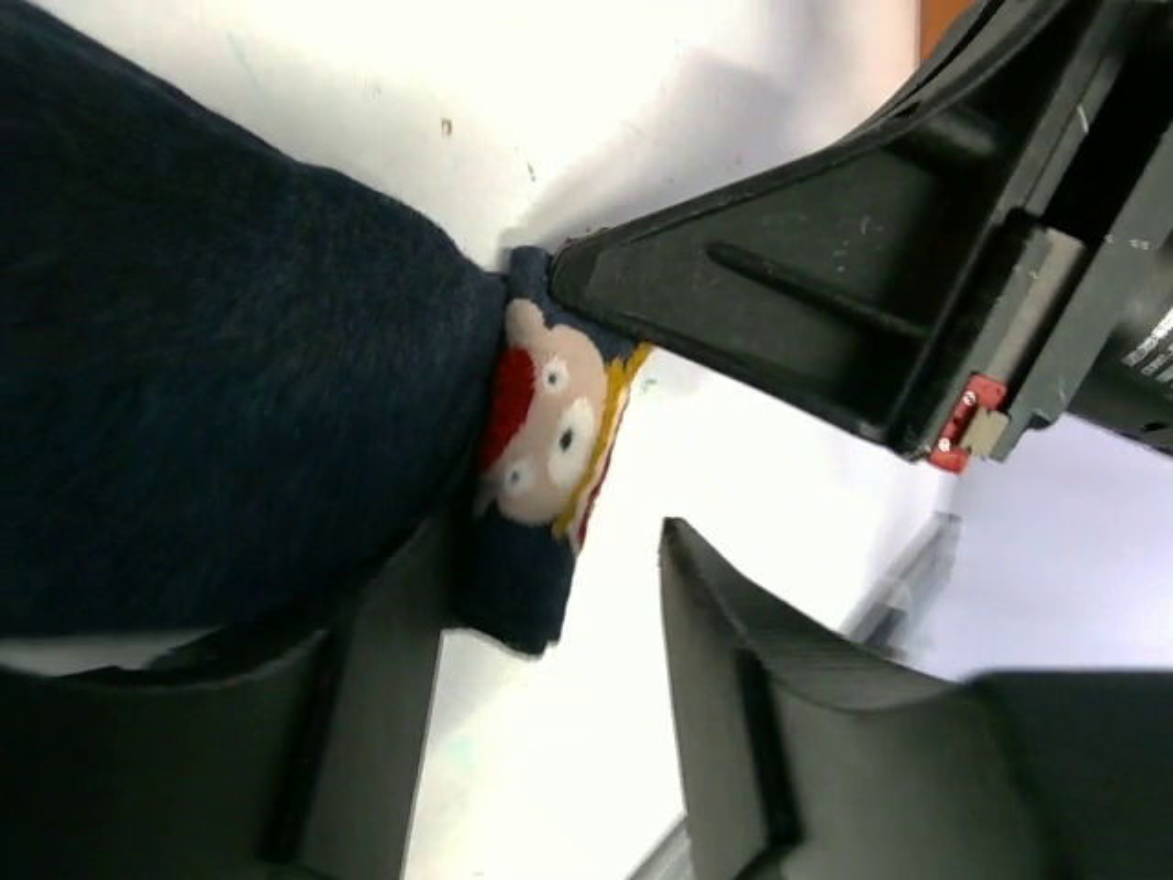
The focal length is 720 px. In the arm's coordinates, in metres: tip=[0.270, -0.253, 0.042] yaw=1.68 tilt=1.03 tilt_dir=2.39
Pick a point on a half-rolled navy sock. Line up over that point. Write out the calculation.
Half-rolled navy sock: at (563, 376)
Where the gripper would land: (553, 529)
Gap right in the picture ~ 0.009 m
Gap up in the picture ~ 0.030 m
Picture right, in the arm's axes = (cos(yaw), sin(yaw)) = (cos(1.68), sin(1.68)) = (-0.109, 0.994)
Picture up, in the arm's axes = (-sin(yaw), cos(yaw)) = (-0.994, -0.109)
Move = gap right * picture right + gap up * picture up = 0.009 * (-0.109, 0.994) + 0.030 * (-0.994, -0.109) = (-0.031, 0.006) m
Goal = tip + move = (0.270, -0.253) + (-0.031, 0.006) = (0.239, -0.247) m
Distance to move = sqrt((-0.031)**2 + 0.006**2) = 0.032 m
Lined up before the move (within 0.02 m)? 0.032 >= 0.02, so no
